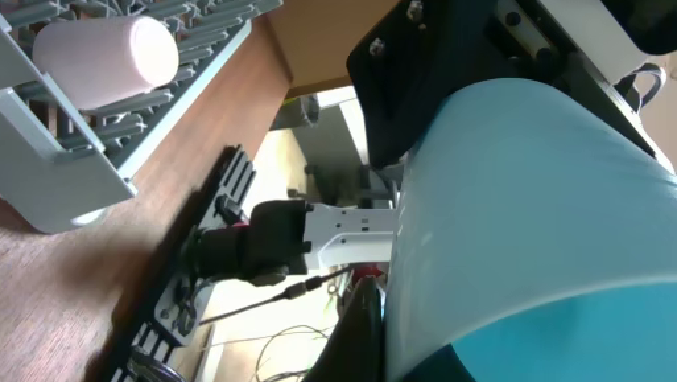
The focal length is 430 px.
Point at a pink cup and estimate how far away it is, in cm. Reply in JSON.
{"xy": [108, 53], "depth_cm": 33.1}
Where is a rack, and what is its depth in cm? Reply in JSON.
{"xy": [49, 193], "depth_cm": 33.4}
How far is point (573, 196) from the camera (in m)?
0.067
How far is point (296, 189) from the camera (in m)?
2.918
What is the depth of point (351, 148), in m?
3.139
